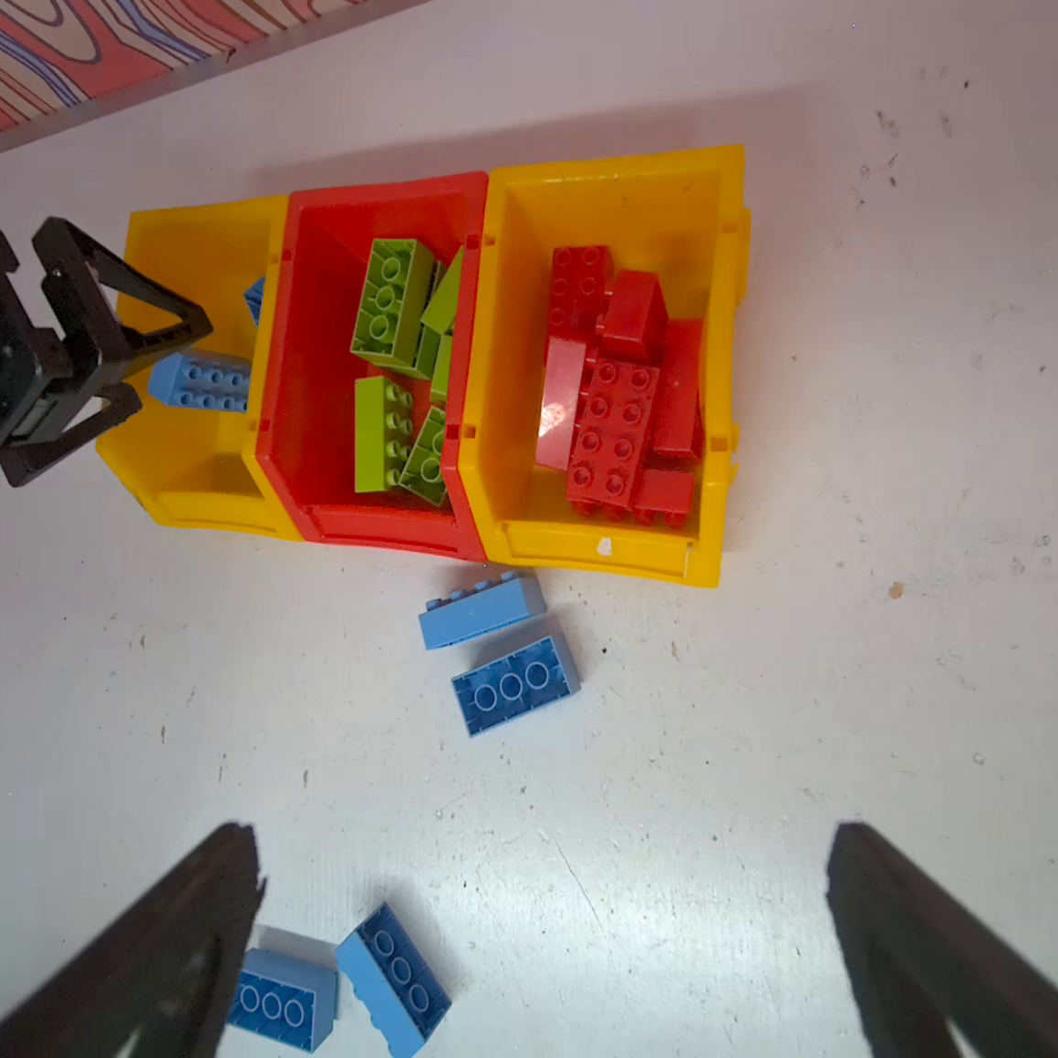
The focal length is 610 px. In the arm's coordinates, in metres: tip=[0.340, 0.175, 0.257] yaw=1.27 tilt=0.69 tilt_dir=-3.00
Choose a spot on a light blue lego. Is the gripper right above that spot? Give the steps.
Light blue lego: pixel (287, 991)
Where the gripper would land: (687, 678)
Error right in the image ~ -0.235 m
Error up in the image ~ -0.172 m
Image right, in the arm's axes = (cos(yaw), sin(yaw)) = (cos(1.27), sin(1.27)) = (0.296, 0.955)
Image up, in the arm's axes = (-sin(yaw), cos(yaw)) = (-0.955, 0.296)
Move = error right * image right + error up * image up = -0.235 * (0.296, 0.955) + (-0.172) * (-0.955, 0.296) = (0.095, -0.275) m
New position = tip + move = (0.340, 0.175) + (0.095, -0.275) = (0.435, -0.100) m
Distance to move = sqrt(0.095**2 + (-0.275)**2) = 0.291 m
Lined up (within 0.02 m)? 0.291 >= 0.02, so no
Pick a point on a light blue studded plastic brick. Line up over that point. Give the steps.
Light blue studded plastic brick: pixel (518, 683)
Where the gripper would land: (687, 678)
Error right in the image ~ -0.089 m
Error up in the image ~ -0.004 m
Image right, in the arm's axes = (cos(yaw), sin(yaw)) = (cos(1.27), sin(1.27)) = (0.296, 0.955)
Image up, in the arm's axes = (-sin(yaw), cos(yaw)) = (-0.955, 0.296)
Move = error right * image right + error up * image up = -0.089 * (0.296, 0.955) + (-0.004) * (-0.955, 0.296) = (-0.023, -0.086) m
New position = tip + move = (0.340, 0.175) + (-0.023, -0.086) = (0.317, 0.089) m
Distance to move = sqrt((-0.023)**2 + (-0.086)**2) = 0.089 m
Lined up already (within 0.02 m)? 0.089 >= 0.02, so no
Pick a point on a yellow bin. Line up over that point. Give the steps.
Yellow bin: pixel (658, 208)
Where the gripper would land: (687, 678)
Error right in the image ~ 0.001 m
Error up in the image ~ 0.212 m
Image right, in the arm's axes = (cos(yaw), sin(yaw)) = (cos(1.27), sin(1.27)) = (0.296, 0.955)
Image up, in the arm's axes = (-sin(yaw), cos(yaw)) = (-0.955, 0.296)
Move = error right * image right + error up * image up = 0.001 * (0.296, 0.955) + 0.212 * (-0.955, 0.296) = (-0.202, 0.064) m
New position = tip + move = (0.340, 0.175) + (-0.202, 0.064) = (0.138, 0.239) m
Distance to move = sqrt((-0.202)**2 + 0.064**2) = 0.212 m
Lined up already (within 0.02 m)? 0.212 >= 0.02, so no
